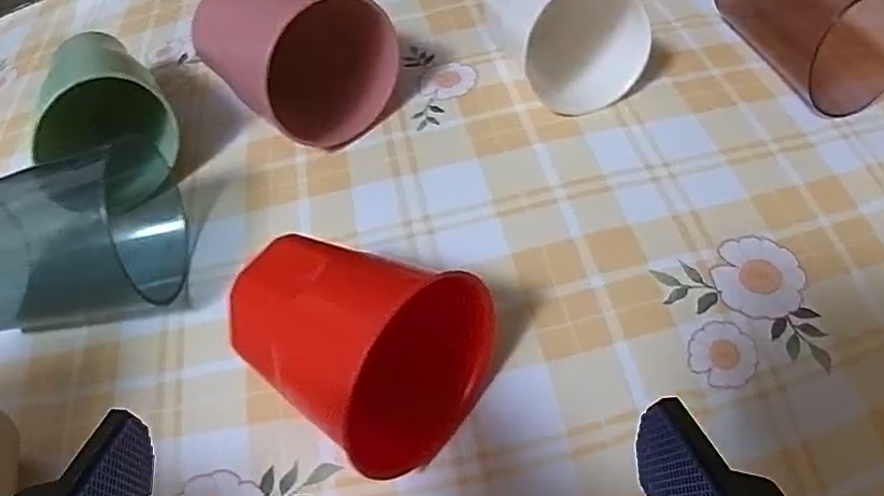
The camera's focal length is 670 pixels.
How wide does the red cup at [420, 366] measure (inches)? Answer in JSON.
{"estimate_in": 2.1}
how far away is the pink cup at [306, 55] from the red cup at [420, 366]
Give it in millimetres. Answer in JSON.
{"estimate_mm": 183}
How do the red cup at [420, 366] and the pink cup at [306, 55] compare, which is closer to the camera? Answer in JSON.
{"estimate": "red cup"}
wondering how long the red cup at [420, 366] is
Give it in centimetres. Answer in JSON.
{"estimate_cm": 8.3}
